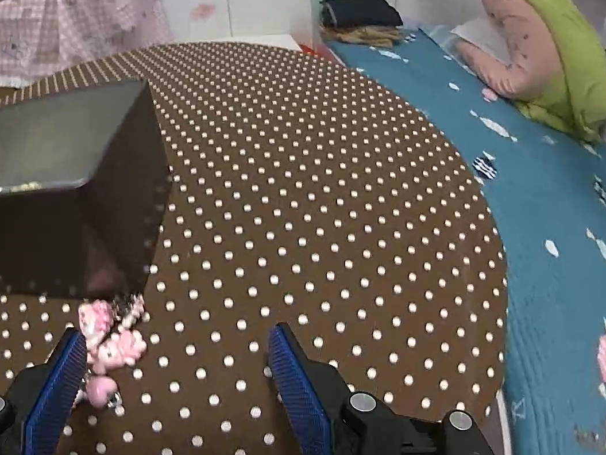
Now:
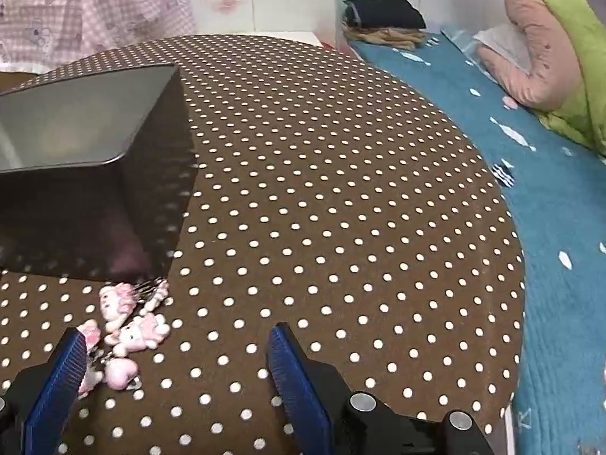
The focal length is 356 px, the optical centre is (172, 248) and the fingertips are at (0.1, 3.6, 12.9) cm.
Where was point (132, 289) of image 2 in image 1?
[109, 306]
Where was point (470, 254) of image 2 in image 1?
[449, 253]
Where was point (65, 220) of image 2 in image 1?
[42, 239]
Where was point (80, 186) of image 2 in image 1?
[55, 207]
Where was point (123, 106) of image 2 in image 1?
[93, 125]
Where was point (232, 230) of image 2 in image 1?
[207, 243]
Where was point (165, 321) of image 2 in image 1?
[143, 337]
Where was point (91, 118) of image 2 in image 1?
[64, 138]
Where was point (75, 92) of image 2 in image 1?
[49, 111]
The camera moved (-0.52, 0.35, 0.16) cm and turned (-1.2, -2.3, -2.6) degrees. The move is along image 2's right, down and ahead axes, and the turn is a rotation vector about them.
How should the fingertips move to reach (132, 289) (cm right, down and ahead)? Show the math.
Same point in image 1: (109, 306)
Lens distortion: small
Without the rotation = (109, 306) rotated by (1.2, 2.3, 2.6) degrees = (121, 295)
Parallax in x = 121 − 132 = -11 px
Pixels from centre = 121 − 172 = -51 px
Depth = (focal length × move right − pixels from centre × move ahead) ÷ parallax = (356 × (-0.52) − (-51) × 0.16) ÷ (-11) = (-185.12 − (-8.16)) ÷ (-11) = -176.96 ÷ (-11) = 16.1 cm
Right of the camera = (x − centre x) × depth ÷ focal length = (132 − 172) × 16.1 ÷ 356 = -1.8 cm
Down from the camera = (y − centre y) × depth ÷ focal length = (289 − 248) × 16.1 ÷ 356 = 1.9 cm
Offset = (right, down, depth) − fingertips = (-1.8, 1.9, 16.1) − (0.1, 3.6, 12.9) = (-1.9, -1.7, 3.2) cm
Would the fingertips close on that exact spot? no
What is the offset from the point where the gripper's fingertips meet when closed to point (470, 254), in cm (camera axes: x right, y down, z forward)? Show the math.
Same point in image 1: (449, 253)
Lens distortion: too large to triangulate
Depth ≈ 13.5 cm
Right of the camera ≈ 15.3 cm
Down from the camera ≈ 0.3 cm
Offset = (right, down, depth) − fingertips = (15.3, 0.3, 13.5) − (0.1, 3.6, 12.9) = (15.2, -3.3, 0.6) cm
Would the fingertips close on that exact spot? no
